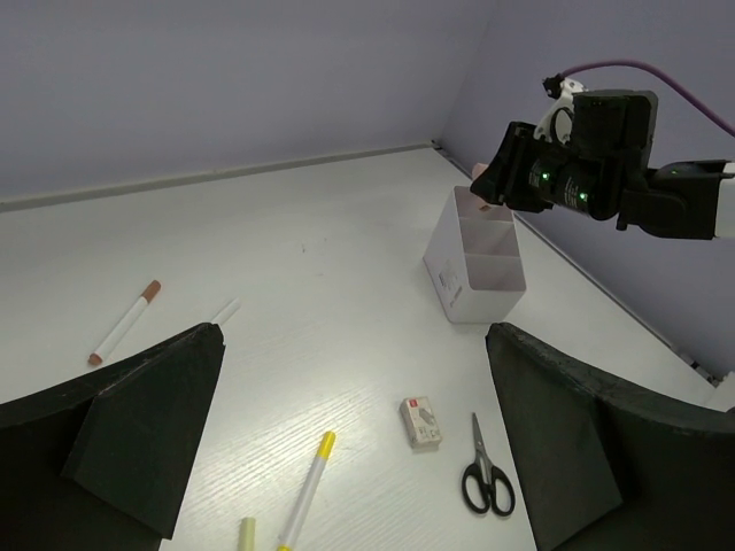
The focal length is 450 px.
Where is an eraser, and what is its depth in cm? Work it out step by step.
Pixel: (422, 421)
Opposite edges: (412, 397), (428, 449)
Apparent size = sqrt((428 - 412)^2 + (449 - 397)^2) = 54 px
True size ≈ 5.8 cm
Depth = focal length * true size / apparent size = 450 * 5.8 / 54 = 48.3 cm
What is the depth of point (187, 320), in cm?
52.0
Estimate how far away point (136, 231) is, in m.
0.596
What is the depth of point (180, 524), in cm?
37.7
